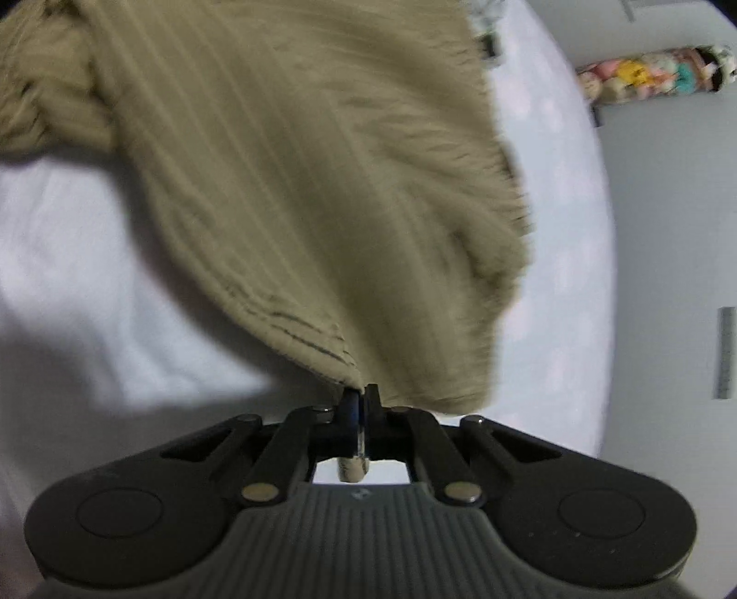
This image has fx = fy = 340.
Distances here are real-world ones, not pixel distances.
Next, the distance between the point at 350,299 and the point at 593,165.
Answer: Approx. 0.774 m
What depth would a depth sensor at the camera report for the point at 290,269?
Answer: Approx. 0.127 m
Estimate depth: the point at 272,129.
Answer: Approx. 0.111 m
depth of the point at 593,165
Answer: Approx. 0.597 m
Which is the far one, the point at 397,52 or the point at 171,63?
Answer: The point at 397,52
